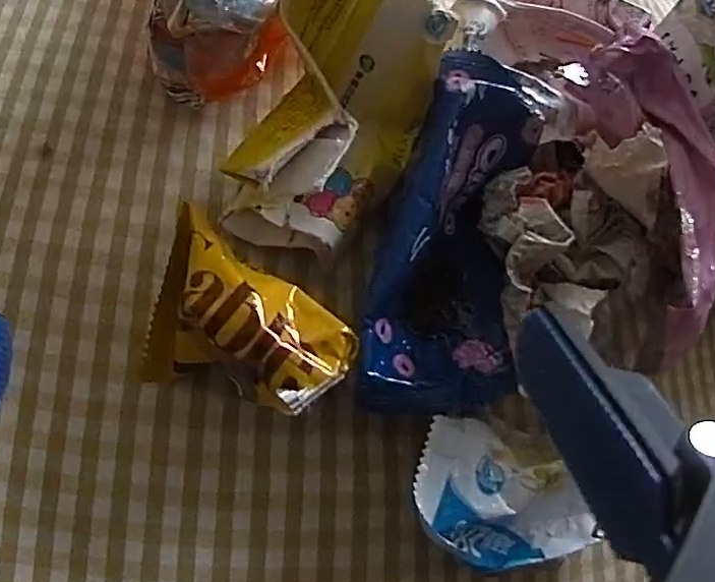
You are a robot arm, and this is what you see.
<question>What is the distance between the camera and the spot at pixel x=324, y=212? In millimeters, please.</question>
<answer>194</answer>
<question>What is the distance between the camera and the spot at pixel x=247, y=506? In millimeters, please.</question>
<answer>180</answer>
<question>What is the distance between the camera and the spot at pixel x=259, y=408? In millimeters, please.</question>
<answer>191</answer>
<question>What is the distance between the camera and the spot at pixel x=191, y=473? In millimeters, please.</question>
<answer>177</answer>
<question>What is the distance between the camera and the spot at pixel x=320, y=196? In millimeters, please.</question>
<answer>196</answer>
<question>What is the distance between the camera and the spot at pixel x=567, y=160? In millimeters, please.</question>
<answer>217</answer>
